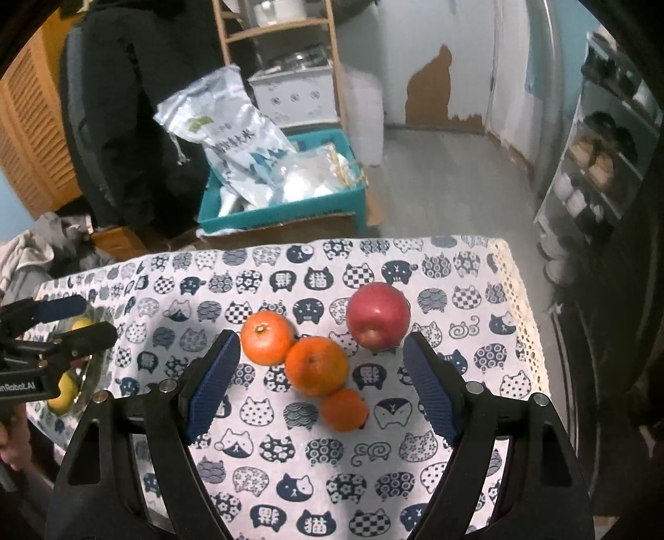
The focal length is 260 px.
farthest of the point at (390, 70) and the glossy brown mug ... not visible
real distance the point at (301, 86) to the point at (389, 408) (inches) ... 27.5
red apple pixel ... (378, 314)
